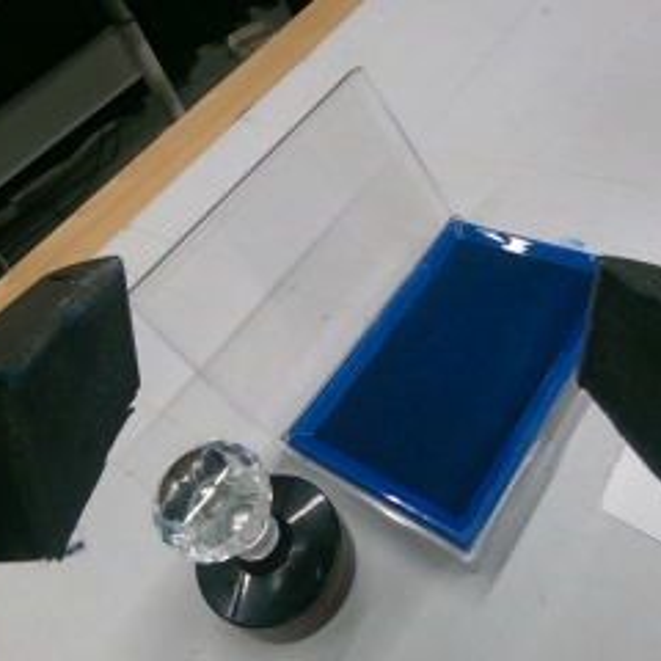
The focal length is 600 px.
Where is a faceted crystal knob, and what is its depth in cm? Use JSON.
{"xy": [213, 502], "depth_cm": 16.4}
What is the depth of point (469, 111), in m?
0.361
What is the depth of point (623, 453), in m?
0.208
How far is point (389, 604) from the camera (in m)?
0.201
